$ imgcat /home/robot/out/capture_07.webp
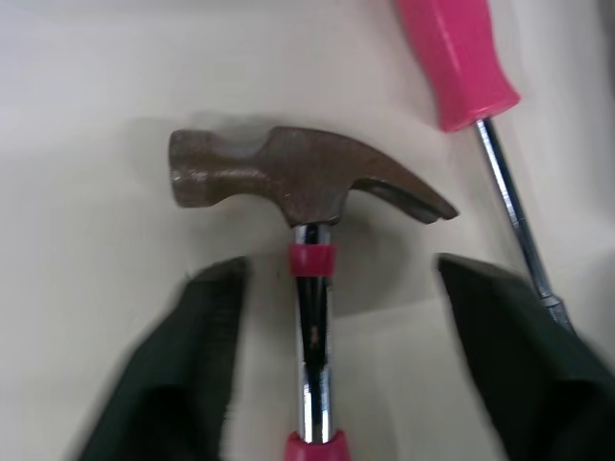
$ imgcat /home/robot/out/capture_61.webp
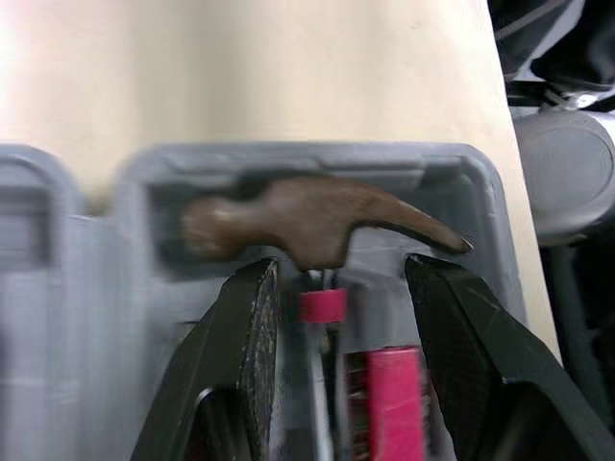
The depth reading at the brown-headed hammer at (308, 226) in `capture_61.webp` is 103 millimetres.
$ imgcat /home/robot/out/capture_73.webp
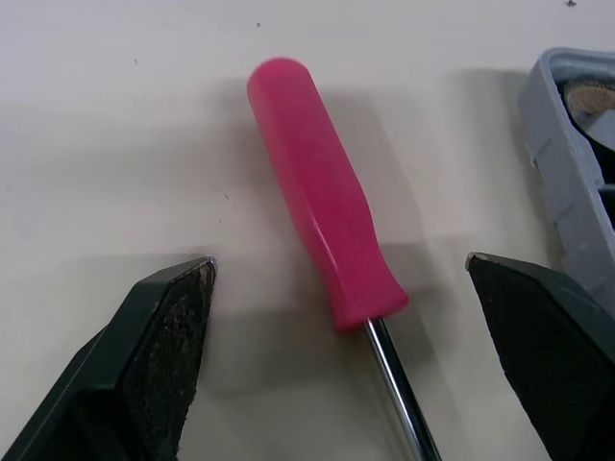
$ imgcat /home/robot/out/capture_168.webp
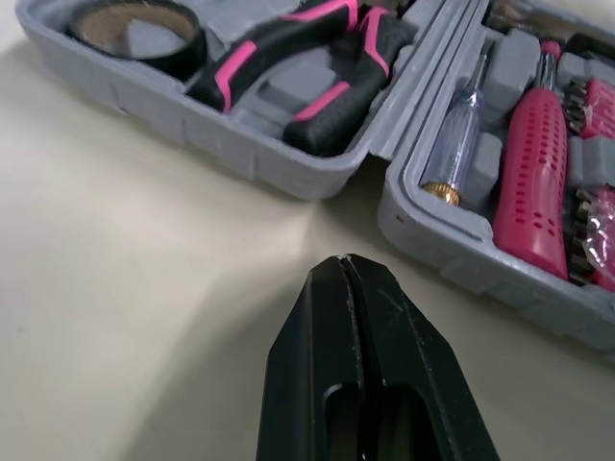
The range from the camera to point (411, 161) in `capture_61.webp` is 124 millimetres.
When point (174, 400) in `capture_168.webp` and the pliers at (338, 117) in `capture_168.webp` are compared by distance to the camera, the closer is point (174, 400) in `capture_168.webp`.
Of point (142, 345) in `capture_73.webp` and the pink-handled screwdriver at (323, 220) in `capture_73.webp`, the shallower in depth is point (142, 345) in `capture_73.webp`.
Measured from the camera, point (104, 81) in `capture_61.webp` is 128 millimetres away.
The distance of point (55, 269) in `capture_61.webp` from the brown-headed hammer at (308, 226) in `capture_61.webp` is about 67 millimetres.
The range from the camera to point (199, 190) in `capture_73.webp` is 118 millimetres.
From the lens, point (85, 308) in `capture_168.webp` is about 92 millimetres away.
